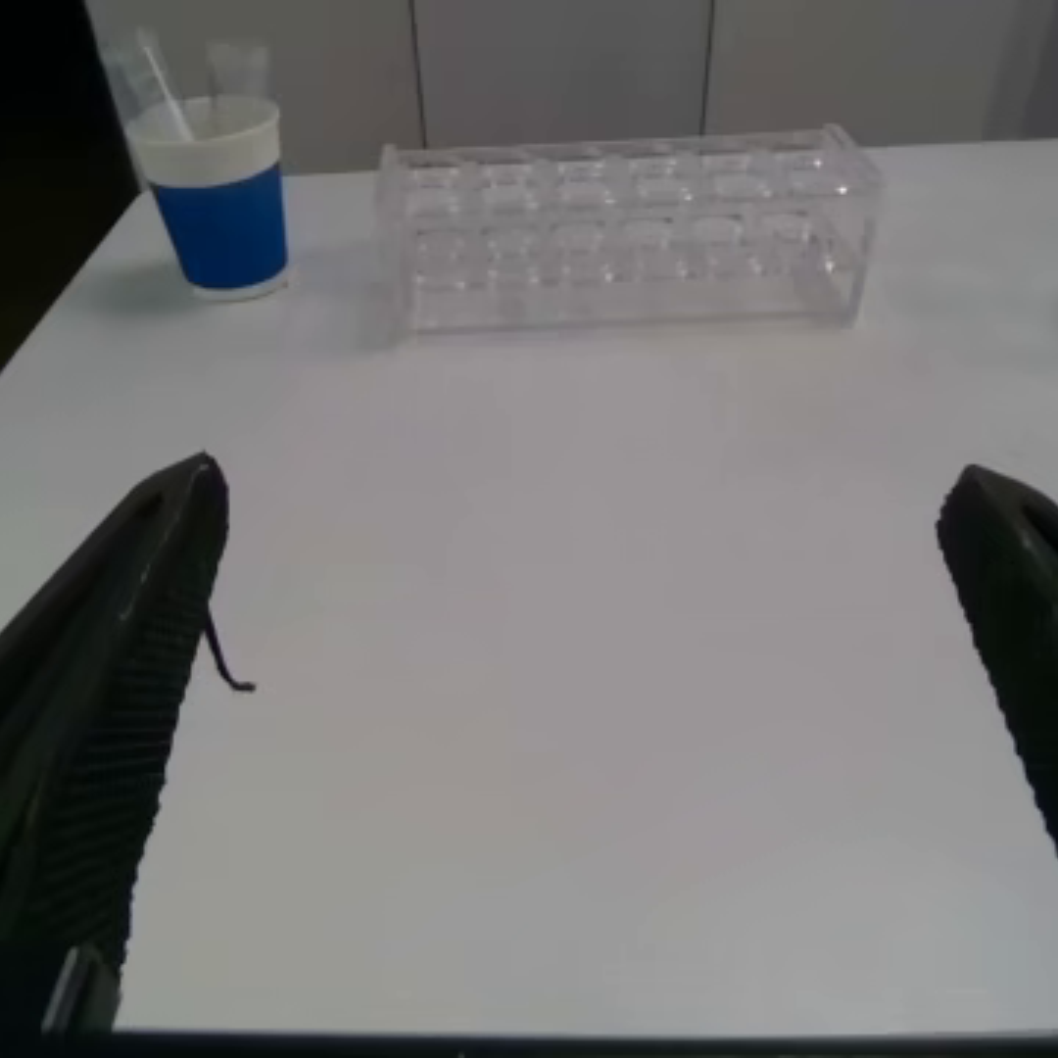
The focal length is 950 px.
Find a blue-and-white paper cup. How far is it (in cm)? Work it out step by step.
Pixel: (213, 174)
Edges: (201, 97), (214, 299)
Size in the image = √((214 − 201)² + (299 − 97)²) = 202 px
Actual size ≈ 10.7 cm
Depth = focal length × actual size / size in the image = 950 × 10.7 / 202 = 50.3 cm
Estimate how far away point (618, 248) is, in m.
0.47
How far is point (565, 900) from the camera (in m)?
0.26
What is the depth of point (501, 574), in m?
0.35
